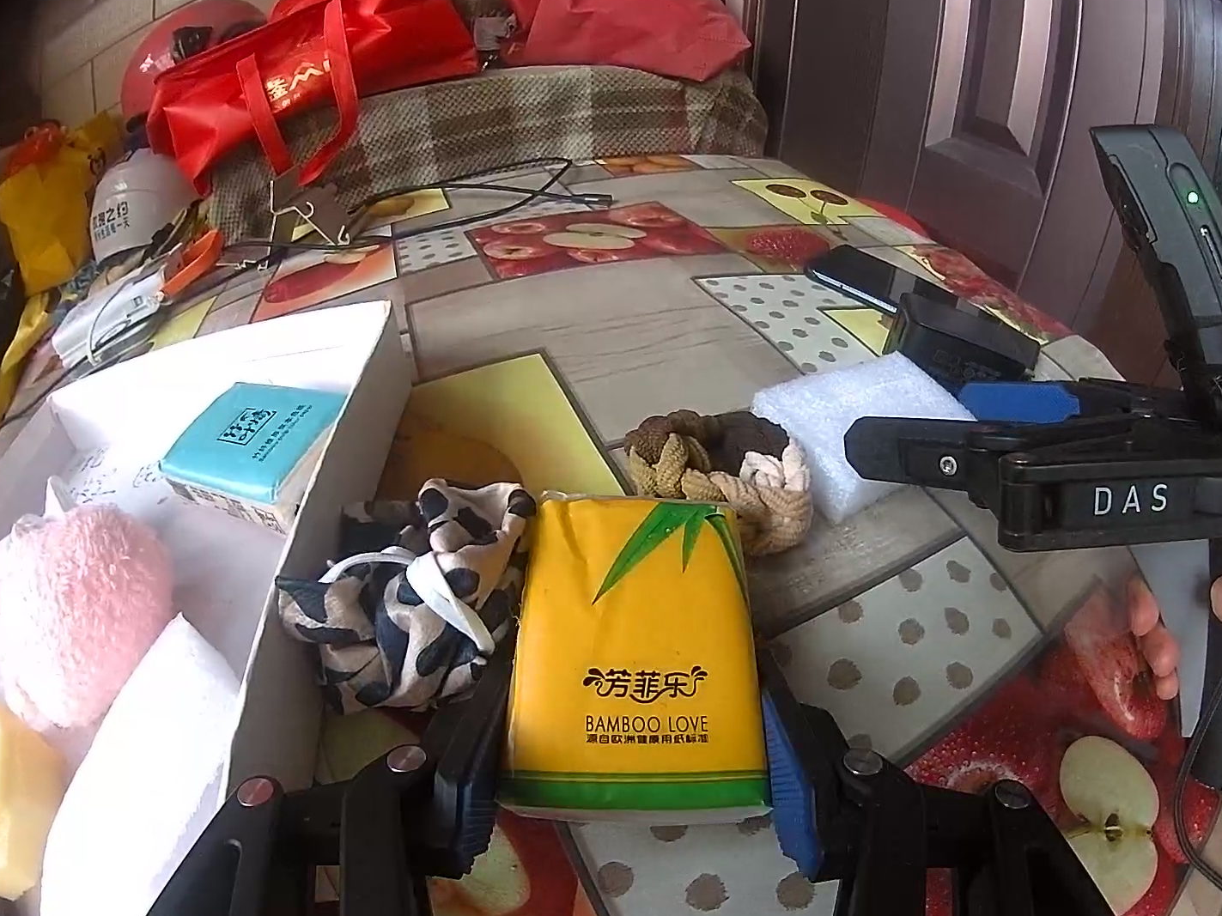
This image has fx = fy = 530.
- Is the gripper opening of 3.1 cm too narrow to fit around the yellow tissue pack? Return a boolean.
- True
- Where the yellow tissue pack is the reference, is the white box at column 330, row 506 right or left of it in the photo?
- Left
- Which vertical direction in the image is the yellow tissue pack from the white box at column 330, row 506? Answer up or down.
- Down
